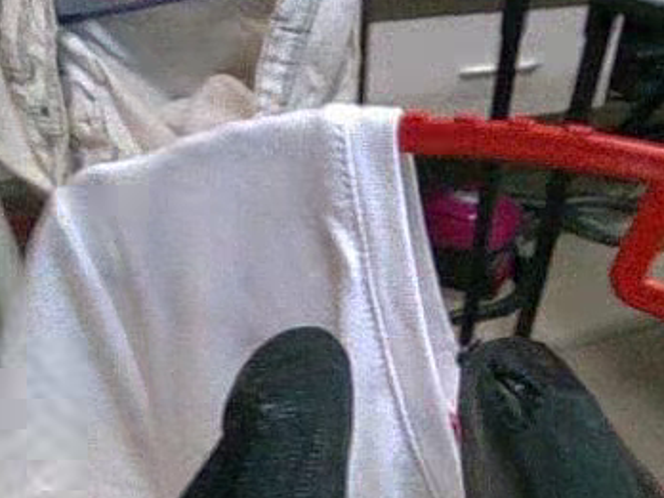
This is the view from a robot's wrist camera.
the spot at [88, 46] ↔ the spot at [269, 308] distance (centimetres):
53
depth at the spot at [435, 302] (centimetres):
20
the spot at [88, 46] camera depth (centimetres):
67
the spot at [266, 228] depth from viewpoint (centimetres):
21
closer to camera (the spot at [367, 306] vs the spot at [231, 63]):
spot at [367, 306]
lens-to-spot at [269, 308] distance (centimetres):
21
